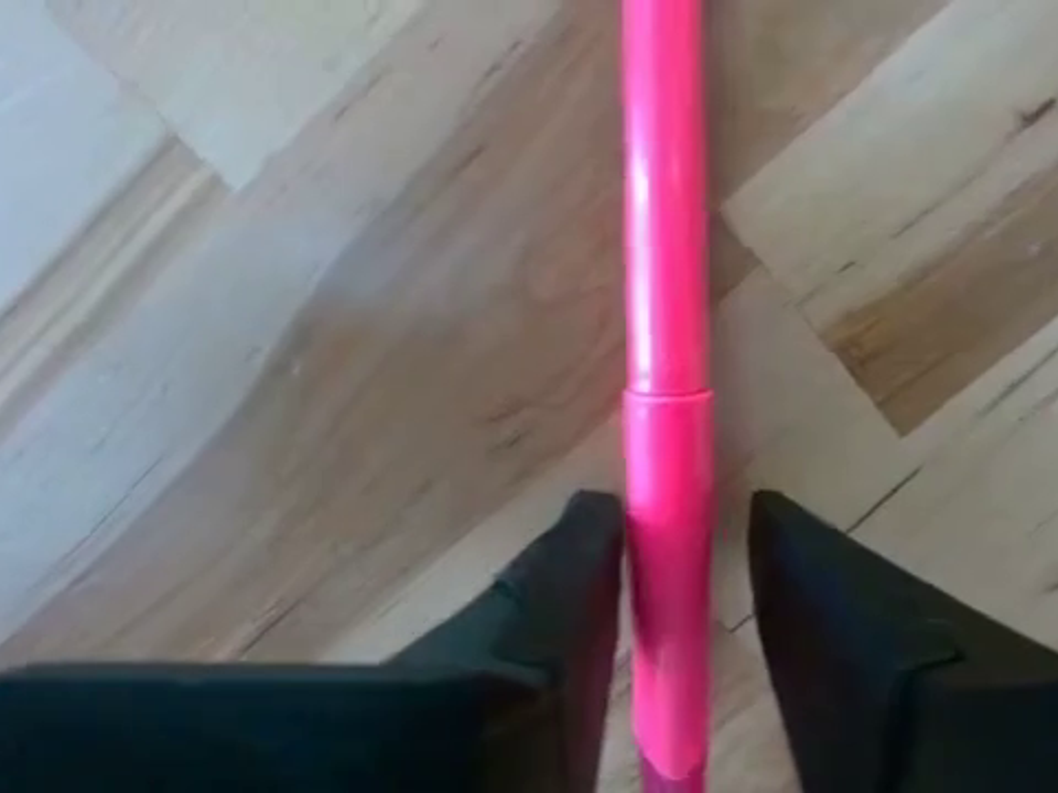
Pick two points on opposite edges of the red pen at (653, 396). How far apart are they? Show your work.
Physical size ≈ 1.2 cm
Endpoints: (622, 396), (710, 396)
Size in the image = 710 - 622 = 88 px
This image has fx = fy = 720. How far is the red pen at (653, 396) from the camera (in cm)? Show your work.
Distance from the camera = focal length · physical size / size in the image = 720 · 1.2 / 88 = 9.8 cm
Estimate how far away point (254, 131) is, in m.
0.09
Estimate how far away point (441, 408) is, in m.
0.10
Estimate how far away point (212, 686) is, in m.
0.03
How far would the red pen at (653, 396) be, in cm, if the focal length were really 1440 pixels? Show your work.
Distance from the camera = focal length · physical size / size in the image = 1440 · 1.2 / 88 = 19.6 cm
